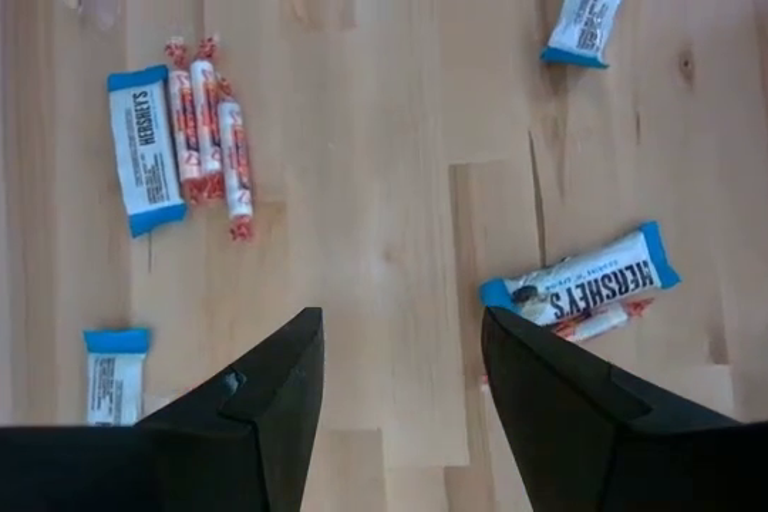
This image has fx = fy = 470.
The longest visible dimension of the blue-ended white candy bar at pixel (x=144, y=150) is 3.5 inches.
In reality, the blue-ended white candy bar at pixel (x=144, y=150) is 1.3 inches wide.
